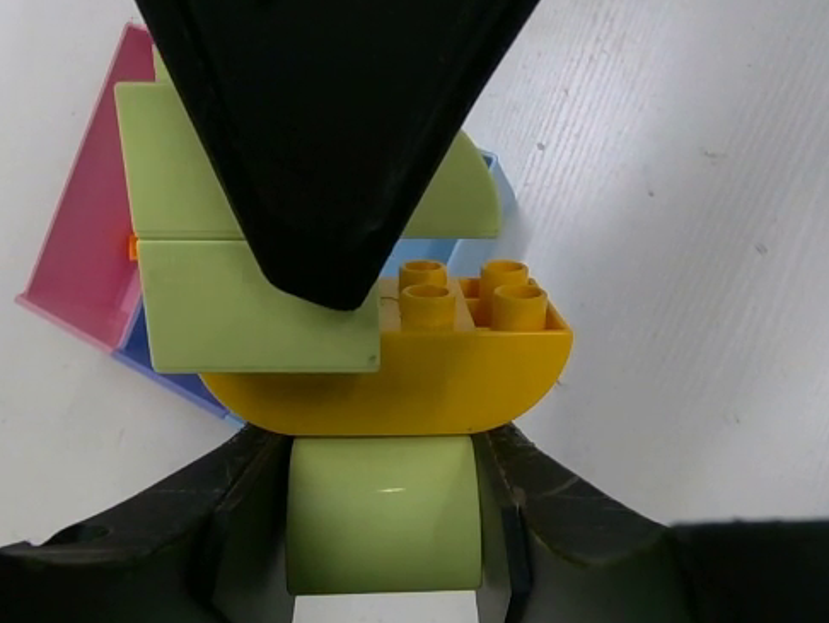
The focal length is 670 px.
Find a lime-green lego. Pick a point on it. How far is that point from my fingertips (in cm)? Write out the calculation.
Where the fingertips would meet: pixel (384, 406), depth ≈ 14.9 cm
Lime-green lego: pixel (384, 519), depth ≈ 10.5 cm
Ahead = object depth - fingertip depth = 10.5 - 14.9 = -4.4 cm
Right of the fingertips ≈ 0.2 cm
Down from the fingertips ≈ 1.3 cm
Distance = √(ahead² + right² + down²) = √((-4.4)² + 0.2² + 1.3²) = 4.6 cm
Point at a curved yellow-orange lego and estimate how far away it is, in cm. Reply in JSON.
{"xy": [471, 349], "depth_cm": 10.4}
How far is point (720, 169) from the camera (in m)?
0.336
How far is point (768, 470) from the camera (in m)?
0.323
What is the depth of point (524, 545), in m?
0.067
